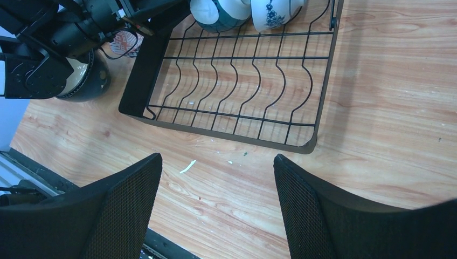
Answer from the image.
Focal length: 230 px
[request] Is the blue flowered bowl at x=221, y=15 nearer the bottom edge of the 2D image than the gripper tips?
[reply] no
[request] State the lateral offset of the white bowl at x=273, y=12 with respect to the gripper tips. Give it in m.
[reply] right by 0.063 m
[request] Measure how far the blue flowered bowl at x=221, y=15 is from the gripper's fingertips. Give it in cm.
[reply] 23.9 cm
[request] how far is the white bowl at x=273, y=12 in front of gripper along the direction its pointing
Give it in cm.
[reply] 20.9 cm
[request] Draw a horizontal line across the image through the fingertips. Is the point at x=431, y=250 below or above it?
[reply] below
